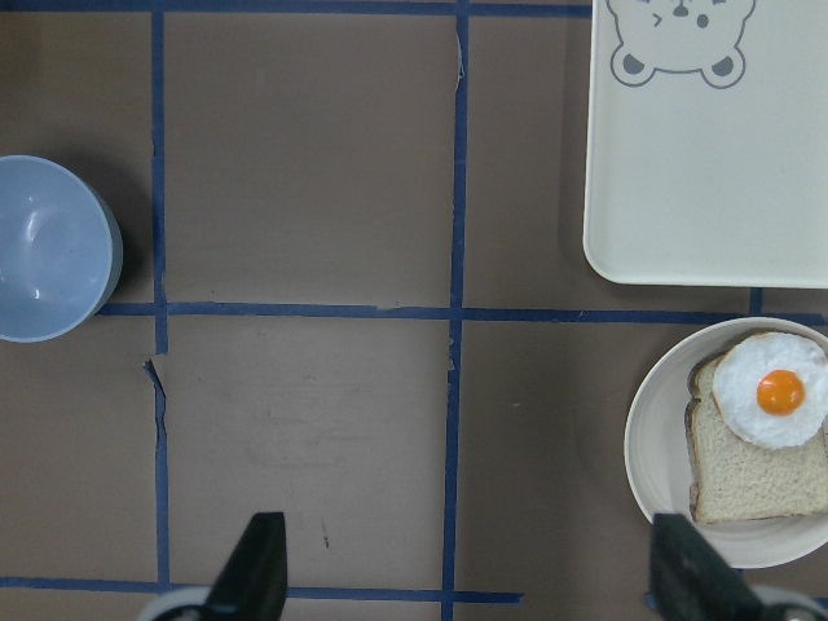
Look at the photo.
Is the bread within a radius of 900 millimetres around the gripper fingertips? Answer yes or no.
Yes.
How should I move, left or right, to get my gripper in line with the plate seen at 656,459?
Right.
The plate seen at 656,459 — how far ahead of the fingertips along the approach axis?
316 millimetres.
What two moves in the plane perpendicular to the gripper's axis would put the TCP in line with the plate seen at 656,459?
178 millimetres right, then 97 millimetres down.
